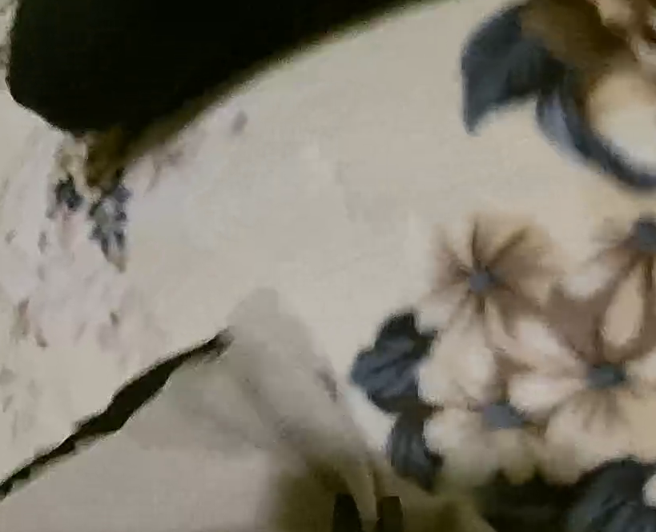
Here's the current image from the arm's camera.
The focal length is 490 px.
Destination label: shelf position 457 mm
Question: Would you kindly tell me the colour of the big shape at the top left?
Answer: Black or very dark

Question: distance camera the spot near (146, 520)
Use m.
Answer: Roughly 0.16 meters

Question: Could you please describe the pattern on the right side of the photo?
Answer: It has a printed pattern of large flowers with dark leaves.

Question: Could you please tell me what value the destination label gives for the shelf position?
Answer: The destination label gives a shelf position of 457 mm.

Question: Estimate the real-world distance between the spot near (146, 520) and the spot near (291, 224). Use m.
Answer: Roughly 0.13 meters

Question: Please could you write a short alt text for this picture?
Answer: A blurry close-up of pale floral fabric with dark shapes near the edges.

